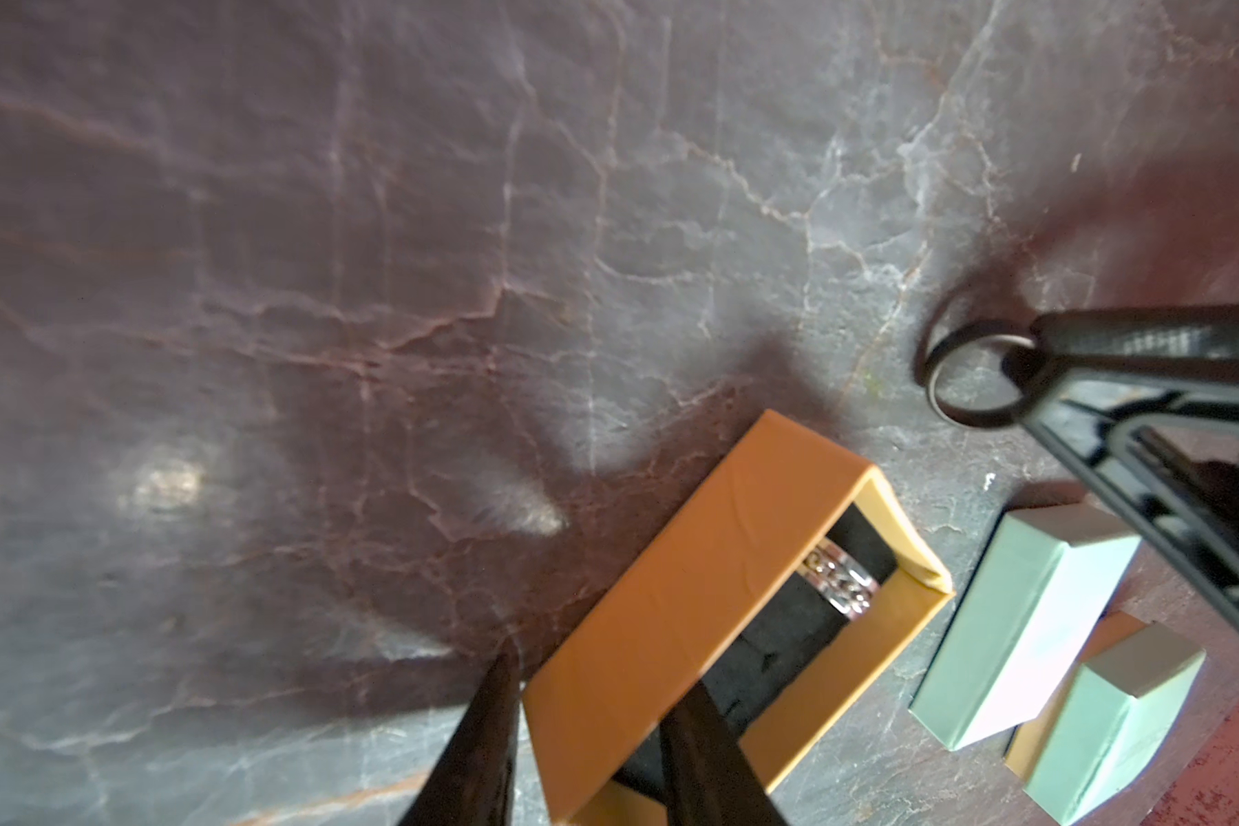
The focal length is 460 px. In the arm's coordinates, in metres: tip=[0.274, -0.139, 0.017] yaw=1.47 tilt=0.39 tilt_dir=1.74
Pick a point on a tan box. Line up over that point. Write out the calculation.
Tan box: pixel (692, 595)
Spot straight below the gripper: (589, 672)
Error right in the picture ≈ 0.015 m
Error up in the picture ≈ 0.023 m
Picture right, in the arm's axes = (cos(yaw), sin(yaw)) = (cos(1.47), sin(1.47)) = (0.101, 0.995)
Picture up, in the arm's axes = (-sin(yaw), cos(yaw)) = (-0.995, 0.101)
Move = error right × picture right + error up × picture up = 0.015 × (0.101, 0.995) + 0.023 × (-0.995, 0.101) = (-0.021, 0.017) m
New position = tip + move = (0.274, -0.139) + (-0.021, 0.017) = (0.253, -0.122) m
Distance to move = √((-0.021)² + 0.017²) = 0.027 m
Lined up already (within 0.02 m)? 0.027 ≥ 0.02, so no
